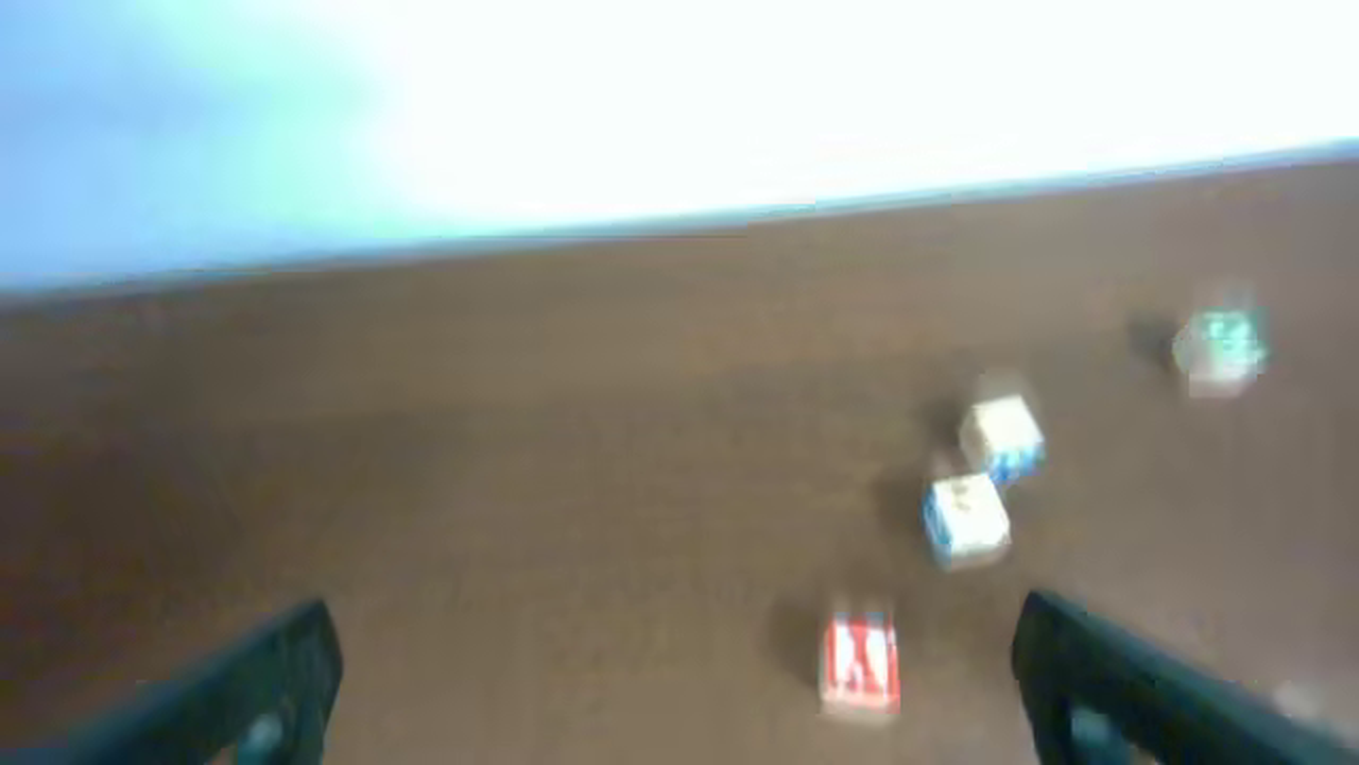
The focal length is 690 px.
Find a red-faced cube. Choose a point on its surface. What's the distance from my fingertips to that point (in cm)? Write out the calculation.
Where the fingertips would meet: at (674, 628), depth: about 9.5 cm
Red-faced cube: at (861, 659), depth: about 30.7 cm
Ahead = object depth - fingertip depth = 30.7 - 9.5 = 21.2 cm
Right of the fingertips: about 8.1 cm
Down from the fingertips: about 8.9 cm
Total distance = sqrt(ahead^2 + right^2 + down^2) = sqrt(21.2^2 + 8.1^2 + 8.9^2) = 24.4 cm
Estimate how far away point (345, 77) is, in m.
0.425
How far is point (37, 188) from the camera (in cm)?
46.9
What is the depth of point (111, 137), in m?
0.443
